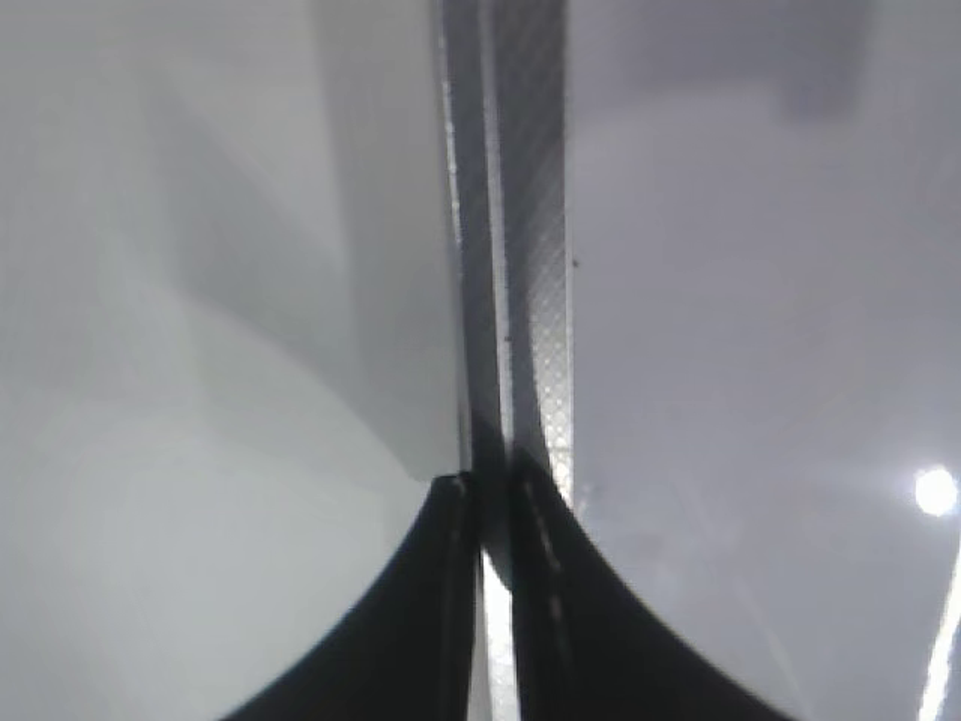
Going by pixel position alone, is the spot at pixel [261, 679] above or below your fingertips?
Below.
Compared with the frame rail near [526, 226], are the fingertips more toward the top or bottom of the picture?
Bottom.
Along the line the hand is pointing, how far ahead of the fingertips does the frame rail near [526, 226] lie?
2.2cm.
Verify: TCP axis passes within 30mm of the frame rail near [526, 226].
No.
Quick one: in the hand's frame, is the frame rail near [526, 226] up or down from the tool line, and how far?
4.9cm up.
